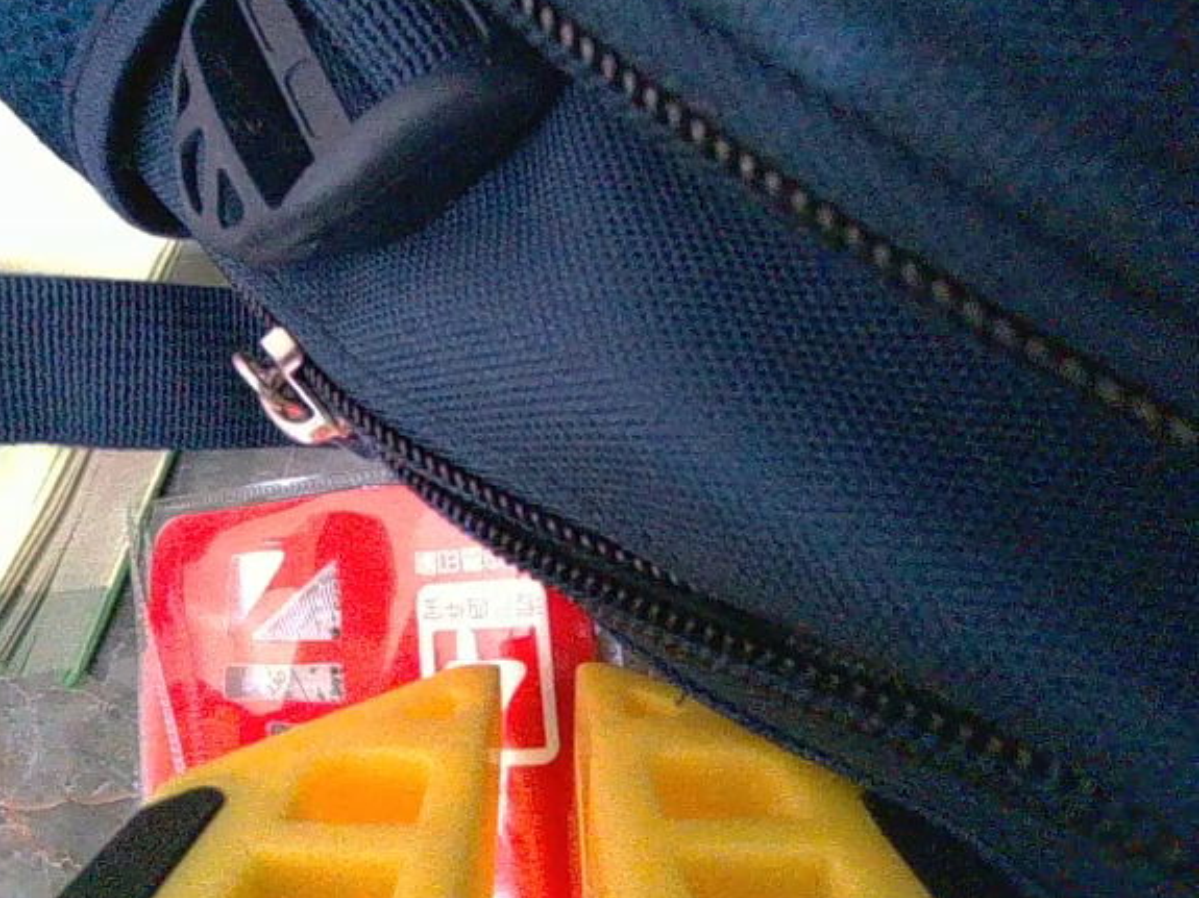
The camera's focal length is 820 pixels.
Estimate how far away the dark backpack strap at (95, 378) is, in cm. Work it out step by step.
Physical size: about 2.3 cm
Edge pixels: (93, 444), (99, 280)
Size in the image = sqrt((99 - 93)^2 + (444 - 280)^2) = 164 px
Depth = focal length * physical size / size in the image = 820 * 2.3 / 164 = 11.5 cm
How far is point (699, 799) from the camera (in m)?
0.07
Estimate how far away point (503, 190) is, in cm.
6.4
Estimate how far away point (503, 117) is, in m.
0.06
